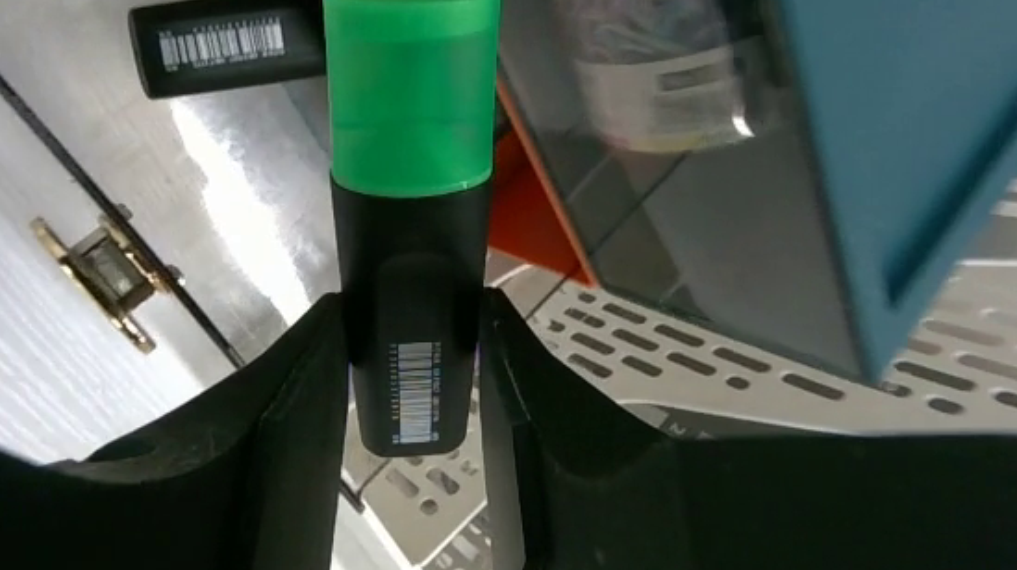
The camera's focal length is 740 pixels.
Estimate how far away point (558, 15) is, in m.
0.15
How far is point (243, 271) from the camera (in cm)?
31.3
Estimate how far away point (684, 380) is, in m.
0.31
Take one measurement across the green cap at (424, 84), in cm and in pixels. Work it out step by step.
Physical size ≈ 2.5 cm
Edge pixels: (328, 84), (493, 84)
Apparent size = 493 − 328 = 165 px
